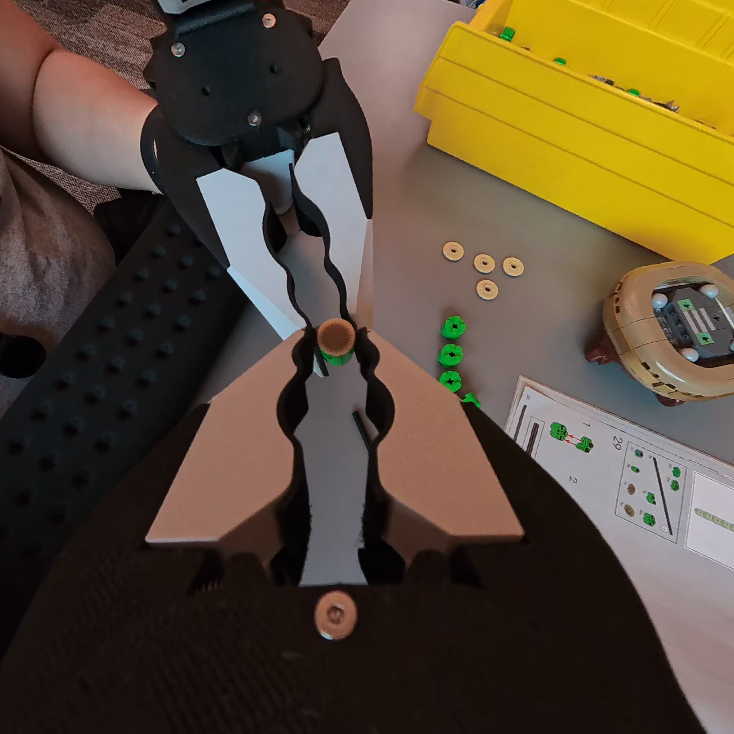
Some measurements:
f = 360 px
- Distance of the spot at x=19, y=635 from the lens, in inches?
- Close to 1.9 inches.
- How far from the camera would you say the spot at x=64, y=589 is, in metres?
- About 0.054 metres from the camera.
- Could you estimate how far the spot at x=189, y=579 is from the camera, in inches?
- It's about 2.2 inches away.
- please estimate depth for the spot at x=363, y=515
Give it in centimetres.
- About 23.6 centimetres from the camera.
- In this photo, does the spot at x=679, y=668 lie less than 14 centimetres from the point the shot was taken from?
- Nope.
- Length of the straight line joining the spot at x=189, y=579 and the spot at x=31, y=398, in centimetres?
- About 24.0 centimetres apart.
